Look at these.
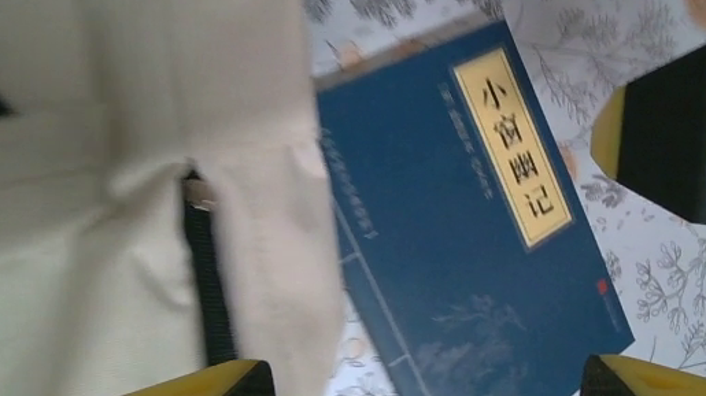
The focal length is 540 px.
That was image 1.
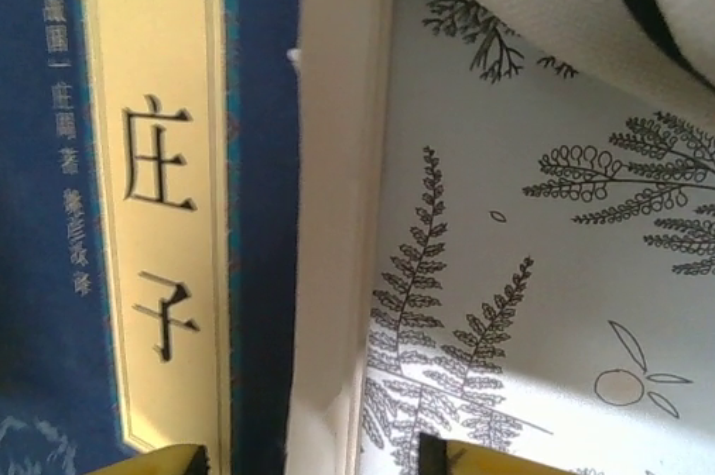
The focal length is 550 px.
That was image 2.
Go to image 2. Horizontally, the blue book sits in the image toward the left.
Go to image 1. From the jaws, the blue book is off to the right as seen in the photo.
